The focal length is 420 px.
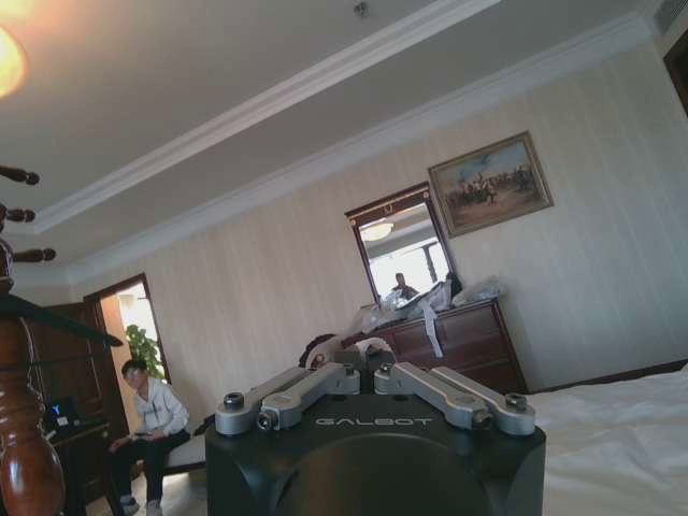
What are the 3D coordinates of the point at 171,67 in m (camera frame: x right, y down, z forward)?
(-0.942, -1.085, 2.332)

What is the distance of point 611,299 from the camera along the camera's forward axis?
3043mm

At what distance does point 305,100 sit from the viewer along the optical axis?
285.6cm

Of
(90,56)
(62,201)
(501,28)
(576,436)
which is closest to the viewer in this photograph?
(576,436)

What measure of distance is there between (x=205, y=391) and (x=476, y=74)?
3.812 meters

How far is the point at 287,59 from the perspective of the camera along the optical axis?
8.420 feet

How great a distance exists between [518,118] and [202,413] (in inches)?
156.96

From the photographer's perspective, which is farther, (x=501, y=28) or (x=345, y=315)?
(x=345, y=315)

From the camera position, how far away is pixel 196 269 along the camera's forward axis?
4.319 m

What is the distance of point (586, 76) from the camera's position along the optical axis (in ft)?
10.254

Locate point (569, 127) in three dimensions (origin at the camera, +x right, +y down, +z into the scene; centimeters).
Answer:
(173.6, -101.3, 316.1)

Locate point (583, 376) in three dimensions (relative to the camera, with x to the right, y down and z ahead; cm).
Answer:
(180.2, 86.0, 309.2)

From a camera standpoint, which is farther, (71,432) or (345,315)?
(345,315)

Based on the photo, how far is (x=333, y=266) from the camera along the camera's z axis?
379.6 centimetres

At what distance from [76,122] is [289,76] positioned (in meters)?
1.351

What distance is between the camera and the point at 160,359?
4.508 metres

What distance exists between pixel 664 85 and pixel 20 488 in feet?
13.012

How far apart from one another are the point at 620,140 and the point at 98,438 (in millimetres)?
4489

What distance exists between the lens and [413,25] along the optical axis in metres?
2.543

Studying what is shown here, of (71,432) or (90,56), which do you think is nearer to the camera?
(90,56)

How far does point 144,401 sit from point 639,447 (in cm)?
370.3

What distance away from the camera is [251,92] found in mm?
2803

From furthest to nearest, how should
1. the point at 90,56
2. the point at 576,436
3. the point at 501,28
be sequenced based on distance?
the point at 501,28 > the point at 90,56 > the point at 576,436
